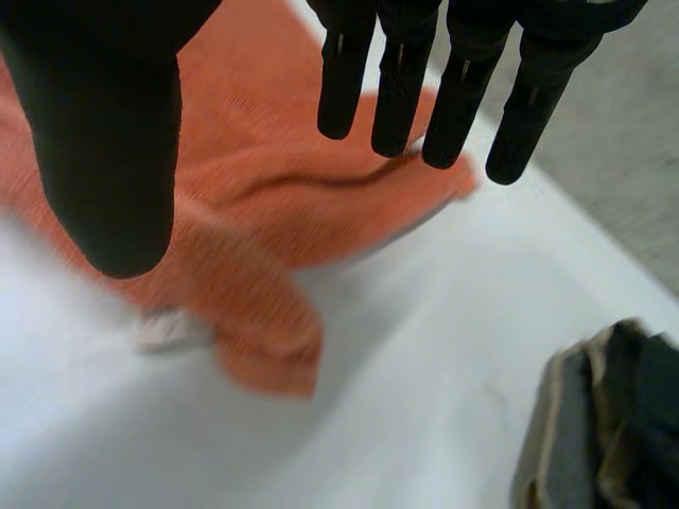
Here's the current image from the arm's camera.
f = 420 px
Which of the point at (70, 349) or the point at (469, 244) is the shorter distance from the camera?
point at (70, 349)

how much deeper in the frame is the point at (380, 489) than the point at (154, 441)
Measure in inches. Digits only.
1.3

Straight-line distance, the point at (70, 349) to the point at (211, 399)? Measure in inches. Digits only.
2.4

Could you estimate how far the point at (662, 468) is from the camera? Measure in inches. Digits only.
7.7

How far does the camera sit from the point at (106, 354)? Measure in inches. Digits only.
6.9

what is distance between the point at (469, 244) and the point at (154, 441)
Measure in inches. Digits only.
11.1

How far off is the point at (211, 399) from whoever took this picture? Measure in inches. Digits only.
7.3

